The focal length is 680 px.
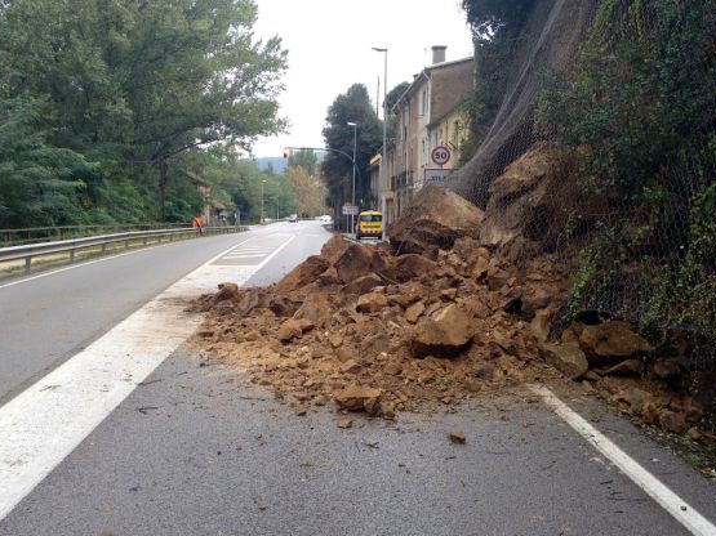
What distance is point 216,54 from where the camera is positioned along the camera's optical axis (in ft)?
141

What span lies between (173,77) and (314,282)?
32.8 m

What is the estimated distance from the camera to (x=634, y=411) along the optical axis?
523 centimetres

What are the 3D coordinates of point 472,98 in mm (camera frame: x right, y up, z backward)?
(3044, 4501, -18149)

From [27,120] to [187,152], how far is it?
21.2 metres

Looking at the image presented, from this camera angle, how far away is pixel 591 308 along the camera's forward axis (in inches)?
257

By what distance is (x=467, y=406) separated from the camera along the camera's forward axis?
17.9 ft

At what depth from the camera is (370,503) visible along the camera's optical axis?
3.71m

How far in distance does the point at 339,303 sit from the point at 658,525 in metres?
5.53

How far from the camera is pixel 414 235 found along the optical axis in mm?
10887

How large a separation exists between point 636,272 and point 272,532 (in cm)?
434

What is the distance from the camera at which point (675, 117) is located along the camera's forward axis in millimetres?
5741

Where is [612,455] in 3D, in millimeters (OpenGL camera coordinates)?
(1627, -1203, -4392)

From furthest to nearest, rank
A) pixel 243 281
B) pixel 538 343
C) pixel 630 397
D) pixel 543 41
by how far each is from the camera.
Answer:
pixel 243 281 → pixel 543 41 → pixel 538 343 → pixel 630 397

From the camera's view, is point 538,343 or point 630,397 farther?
point 538,343

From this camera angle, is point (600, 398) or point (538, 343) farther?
point (538, 343)

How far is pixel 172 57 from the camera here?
1535 inches

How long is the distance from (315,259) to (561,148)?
4598mm

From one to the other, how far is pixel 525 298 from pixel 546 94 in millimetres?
2222

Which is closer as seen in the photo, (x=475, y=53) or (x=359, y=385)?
(x=359, y=385)

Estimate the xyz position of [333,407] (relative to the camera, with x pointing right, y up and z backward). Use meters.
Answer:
(-0.19, -1.11, -5.38)

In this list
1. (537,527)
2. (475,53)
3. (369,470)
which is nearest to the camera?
(537,527)

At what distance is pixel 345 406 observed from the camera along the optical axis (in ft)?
17.3
